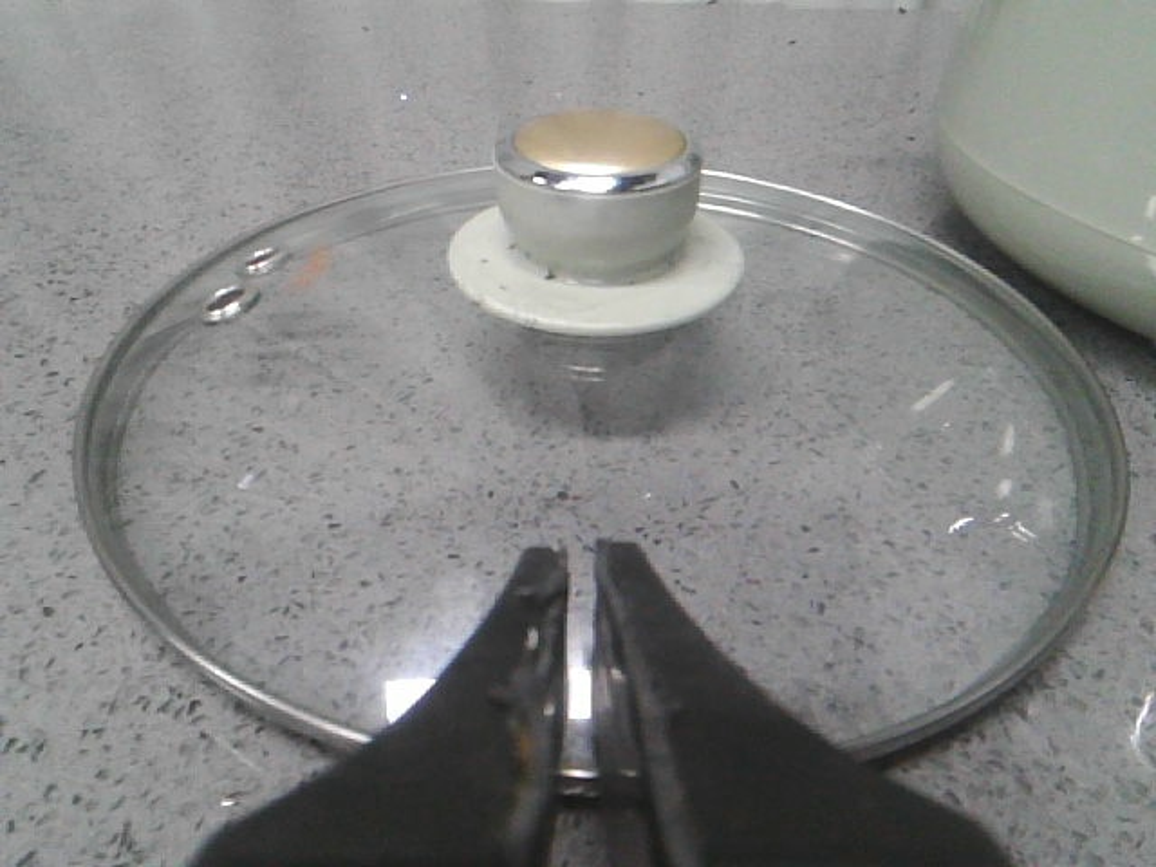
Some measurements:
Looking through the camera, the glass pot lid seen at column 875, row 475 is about 203 mm away.
